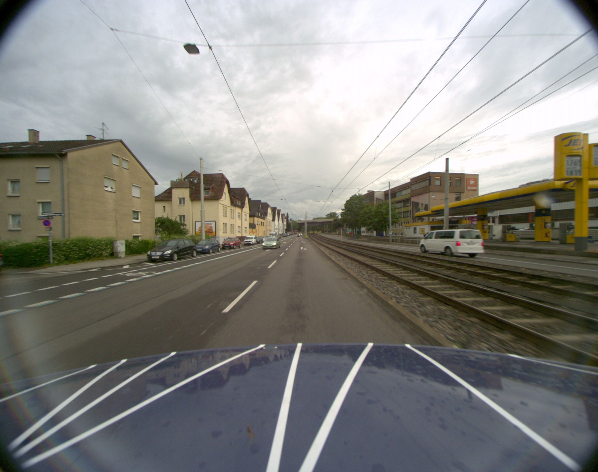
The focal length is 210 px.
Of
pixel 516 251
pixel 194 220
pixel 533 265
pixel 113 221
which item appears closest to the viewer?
pixel 533 265

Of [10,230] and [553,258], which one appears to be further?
[10,230]

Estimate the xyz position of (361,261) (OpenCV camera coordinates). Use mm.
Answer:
(4078, 1517, 13959)

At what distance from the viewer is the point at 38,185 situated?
650 inches

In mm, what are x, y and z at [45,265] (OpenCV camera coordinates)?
(-15069, 1628, 12417)

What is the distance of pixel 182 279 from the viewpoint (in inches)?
341

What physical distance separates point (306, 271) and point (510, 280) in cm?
778

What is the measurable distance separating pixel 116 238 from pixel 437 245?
28.7m

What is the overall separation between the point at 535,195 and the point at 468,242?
1227 cm

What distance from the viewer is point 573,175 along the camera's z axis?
14048mm

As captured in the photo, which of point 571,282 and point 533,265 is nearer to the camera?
point 571,282

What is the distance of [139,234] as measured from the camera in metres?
23.0

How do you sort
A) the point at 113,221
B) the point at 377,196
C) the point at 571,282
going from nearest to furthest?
the point at 571,282 < the point at 113,221 < the point at 377,196

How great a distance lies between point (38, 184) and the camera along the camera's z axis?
1652 centimetres

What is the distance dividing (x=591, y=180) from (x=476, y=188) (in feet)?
156

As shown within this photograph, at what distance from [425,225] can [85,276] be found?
4777 cm

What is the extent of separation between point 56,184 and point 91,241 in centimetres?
663

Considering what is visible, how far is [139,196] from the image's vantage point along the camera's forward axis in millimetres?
23225

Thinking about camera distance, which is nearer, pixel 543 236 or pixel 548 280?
pixel 548 280

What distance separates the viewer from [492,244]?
42.4 ft

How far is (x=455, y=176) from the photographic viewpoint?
5232 centimetres

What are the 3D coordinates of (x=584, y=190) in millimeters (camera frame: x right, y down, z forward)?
(19061, -3194, 14101)

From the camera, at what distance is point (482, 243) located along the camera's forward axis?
12909mm
